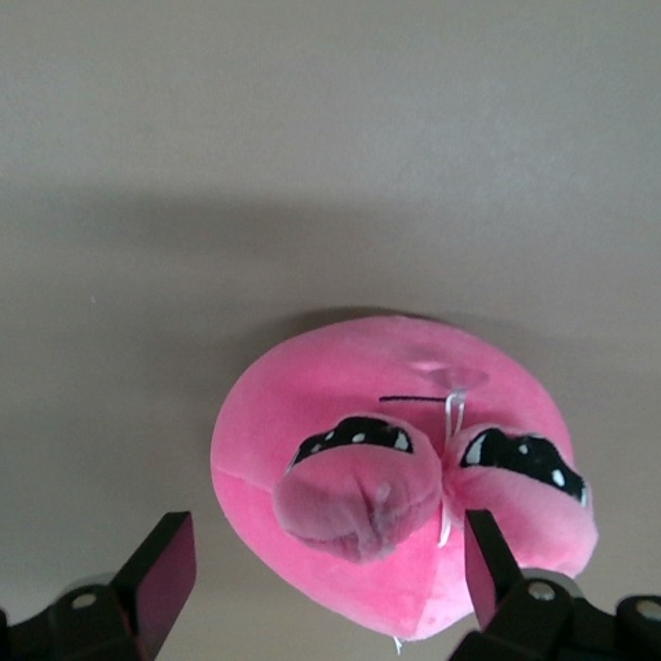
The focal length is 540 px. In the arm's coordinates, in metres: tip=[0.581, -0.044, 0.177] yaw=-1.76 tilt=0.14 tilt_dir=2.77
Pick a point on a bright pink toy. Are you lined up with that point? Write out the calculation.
Bright pink toy: at (375, 427)
Going straight down, the gripper lands at: (334, 483)
Gap right in the picture ≈ 0.014 m
Gap up in the picture ≈ 0.011 m
Picture right, in the arm's axes = (cos(yaw), sin(yaw)) = (cos(-1.76), sin(-1.76)) = (-0.188, -0.982)
Picture up, in the arm's axes = (-sin(yaw), cos(yaw)) = (0.982, -0.188)
Move = gap right × picture right + gap up × picture up = 0.014 × (-0.188, -0.982) + 0.011 × (0.982, -0.188) = (0.008, -0.016) m
New position = tip + move = (0.581, -0.044) + (0.008, -0.016) = (0.589, -0.060) m
Distance to move = √(0.008² + (-0.016)²) = 0.018 m
Lined up (within 0.02 m)? 0.018 < 0.02, so yes
